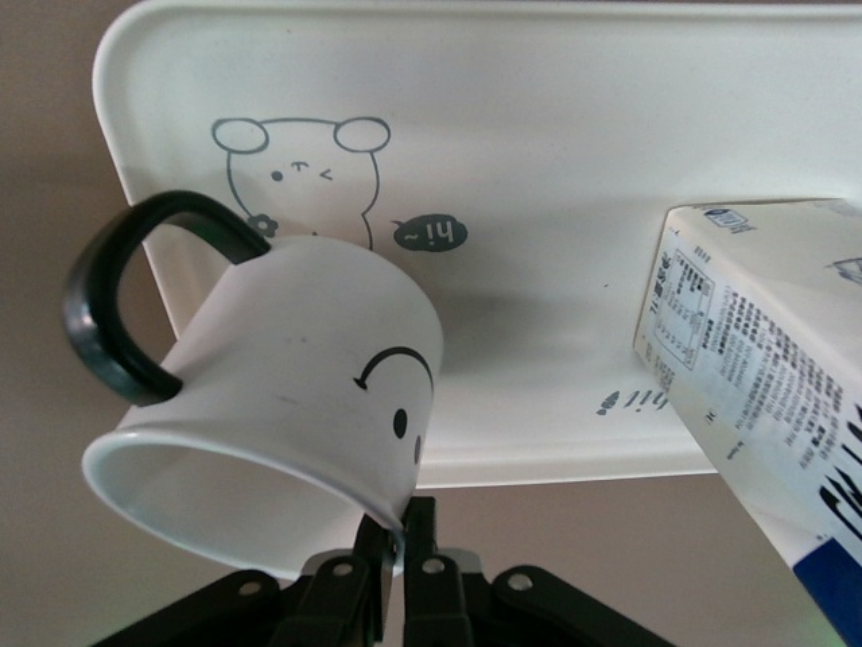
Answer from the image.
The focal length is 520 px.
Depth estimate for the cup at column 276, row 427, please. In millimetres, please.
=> 123 mm
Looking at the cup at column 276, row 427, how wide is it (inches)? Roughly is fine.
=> 4 in
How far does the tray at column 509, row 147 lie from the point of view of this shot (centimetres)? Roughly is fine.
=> 18 cm
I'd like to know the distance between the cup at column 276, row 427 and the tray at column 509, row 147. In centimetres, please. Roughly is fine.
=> 12 cm
